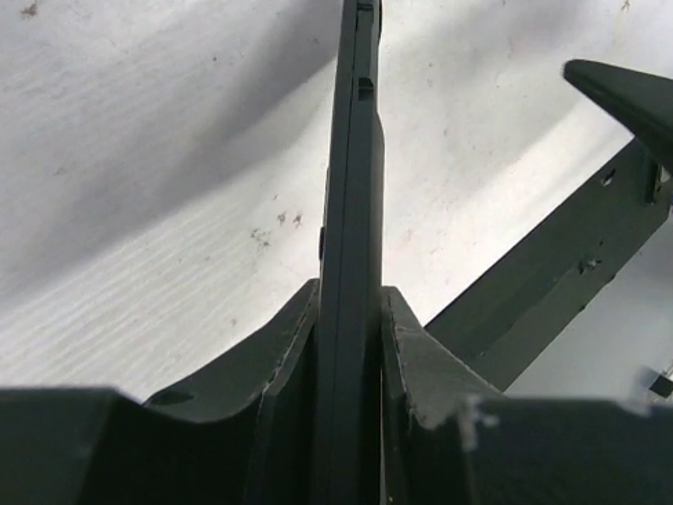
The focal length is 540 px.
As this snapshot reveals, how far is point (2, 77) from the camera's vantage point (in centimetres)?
13.3

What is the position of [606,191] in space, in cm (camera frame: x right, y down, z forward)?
(19.2, -4.4, 37.3)

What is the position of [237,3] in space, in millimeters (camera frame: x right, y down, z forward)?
(-29, -73, 158)

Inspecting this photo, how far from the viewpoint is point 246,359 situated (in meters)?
0.09

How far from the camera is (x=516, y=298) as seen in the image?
13.99 inches

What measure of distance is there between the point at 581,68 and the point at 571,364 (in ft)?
1.12

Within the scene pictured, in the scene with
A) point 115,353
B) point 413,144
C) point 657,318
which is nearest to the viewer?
point 115,353

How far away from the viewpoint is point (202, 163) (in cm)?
17.5

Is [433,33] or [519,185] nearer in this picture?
[433,33]

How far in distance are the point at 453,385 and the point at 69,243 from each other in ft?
0.41

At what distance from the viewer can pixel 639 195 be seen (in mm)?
416

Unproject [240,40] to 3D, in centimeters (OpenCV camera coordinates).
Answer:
(-2.9, -6.4, 16.4)

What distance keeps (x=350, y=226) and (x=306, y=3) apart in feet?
0.31

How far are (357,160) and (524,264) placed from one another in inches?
9.85

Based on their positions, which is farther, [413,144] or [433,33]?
[413,144]

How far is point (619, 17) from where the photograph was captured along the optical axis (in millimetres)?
288

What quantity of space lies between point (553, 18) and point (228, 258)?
0.633 feet

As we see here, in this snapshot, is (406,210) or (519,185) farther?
(519,185)

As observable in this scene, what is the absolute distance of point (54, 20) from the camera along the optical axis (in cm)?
13.4

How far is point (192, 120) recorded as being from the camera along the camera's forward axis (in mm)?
166

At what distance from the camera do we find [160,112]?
159 millimetres

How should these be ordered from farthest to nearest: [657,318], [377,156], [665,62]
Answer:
[657,318] > [665,62] > [377,156]

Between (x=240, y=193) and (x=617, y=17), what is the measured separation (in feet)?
0.79
